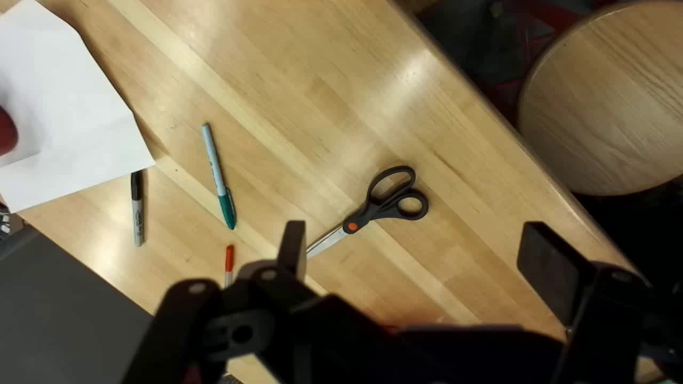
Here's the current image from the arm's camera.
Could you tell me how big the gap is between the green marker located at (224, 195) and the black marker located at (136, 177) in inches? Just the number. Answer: 4
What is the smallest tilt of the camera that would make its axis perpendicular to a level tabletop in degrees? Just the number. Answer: 31
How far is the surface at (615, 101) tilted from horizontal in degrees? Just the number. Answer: 1
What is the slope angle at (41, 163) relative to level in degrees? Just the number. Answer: 2
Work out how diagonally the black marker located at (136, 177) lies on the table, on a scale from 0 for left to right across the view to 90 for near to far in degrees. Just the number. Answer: 77
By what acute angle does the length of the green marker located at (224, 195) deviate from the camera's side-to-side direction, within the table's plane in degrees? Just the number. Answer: 82
